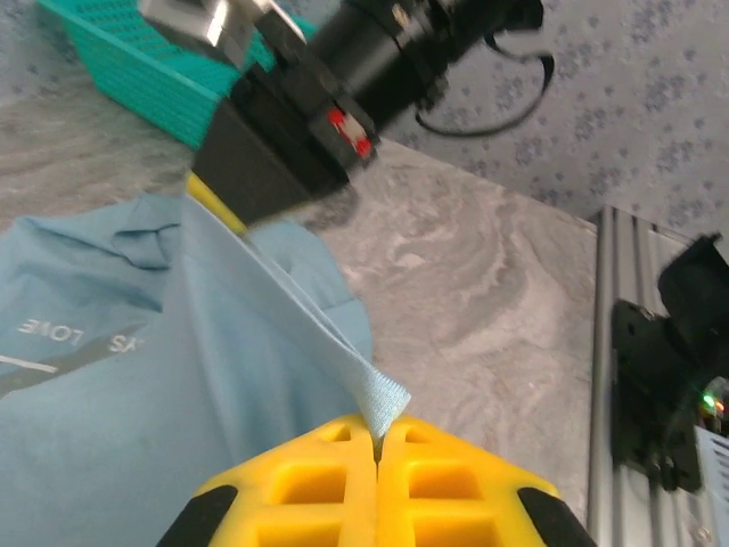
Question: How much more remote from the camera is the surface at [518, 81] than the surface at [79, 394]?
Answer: 31.8 cm

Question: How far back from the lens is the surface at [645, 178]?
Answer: 60.9 cm

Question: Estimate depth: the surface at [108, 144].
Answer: 50.5 cm

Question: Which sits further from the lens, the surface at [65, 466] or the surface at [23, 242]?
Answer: the surface at [23, 242]

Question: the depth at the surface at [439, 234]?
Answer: 51.7 cm

